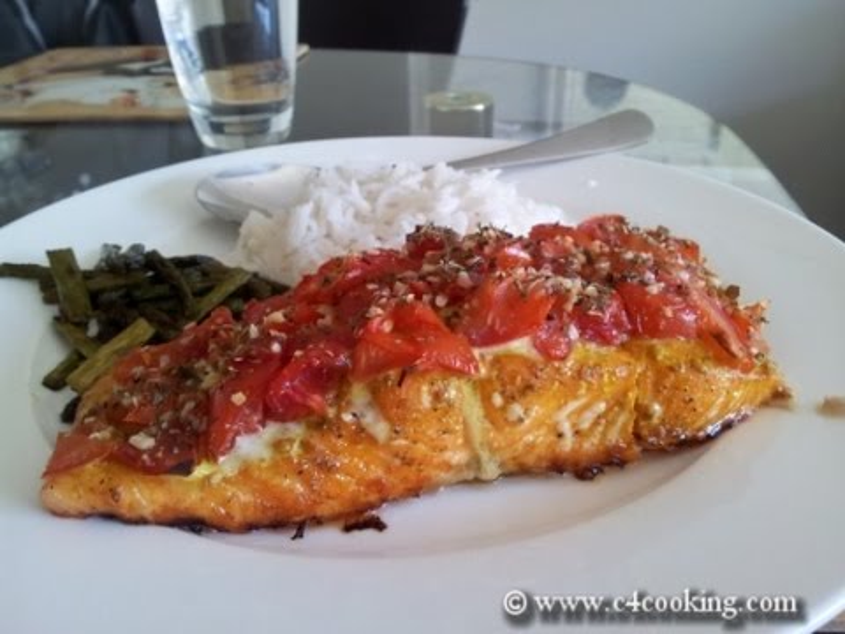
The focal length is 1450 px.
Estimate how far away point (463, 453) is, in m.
0.337
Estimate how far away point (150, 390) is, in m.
0.339
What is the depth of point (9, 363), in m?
0.370
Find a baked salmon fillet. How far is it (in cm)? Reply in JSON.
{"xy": [423, 381], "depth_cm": 33.0}
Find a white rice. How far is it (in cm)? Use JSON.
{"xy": [381, 213], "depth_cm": 44.0}
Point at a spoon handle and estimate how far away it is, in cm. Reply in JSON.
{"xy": [571, 143], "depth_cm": 47.1}
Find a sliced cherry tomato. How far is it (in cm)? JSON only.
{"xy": [411, 344], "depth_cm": 33.2}
